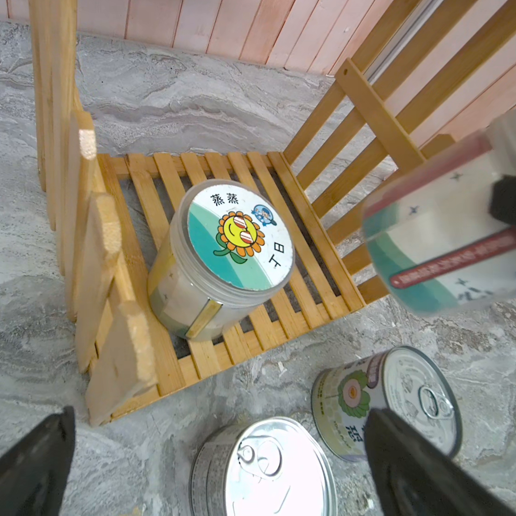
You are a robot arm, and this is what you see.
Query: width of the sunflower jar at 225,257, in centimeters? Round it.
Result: 8 cm
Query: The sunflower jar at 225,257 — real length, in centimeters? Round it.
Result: 11 cm
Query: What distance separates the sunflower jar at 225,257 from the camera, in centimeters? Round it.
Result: 18 cm
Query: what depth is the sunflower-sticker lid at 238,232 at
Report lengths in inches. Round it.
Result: 8 in
